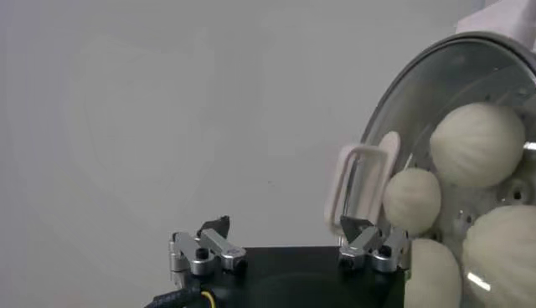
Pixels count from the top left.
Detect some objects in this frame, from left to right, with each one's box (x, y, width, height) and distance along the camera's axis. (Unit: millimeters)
1. white plastic steamer: [325, 0, 211, 264]; 234 mm
2. clear glass lid: [362, 33, 174, 274]; 183 mm
3. white steamed bun: [384, 168, 57, 67]; 304 mm
4. white steamed bun: [405, 239, 56, 69]; 251 mm
5. white steamed bun: [430, 103, 95, 84]; 225 mm
6. white steamed bun: [462, 205, 74, 102]; 173 mm

